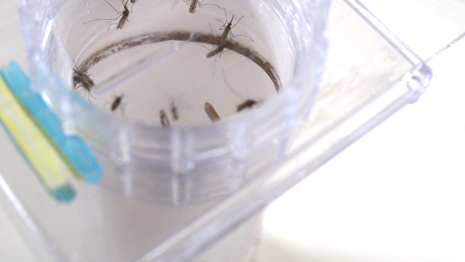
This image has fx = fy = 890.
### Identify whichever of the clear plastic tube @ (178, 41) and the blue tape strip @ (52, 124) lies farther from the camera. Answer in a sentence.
The clear plastic tube is deeper.

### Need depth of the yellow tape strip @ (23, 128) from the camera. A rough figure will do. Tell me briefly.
Roughly 137 mm from the viewpoint.

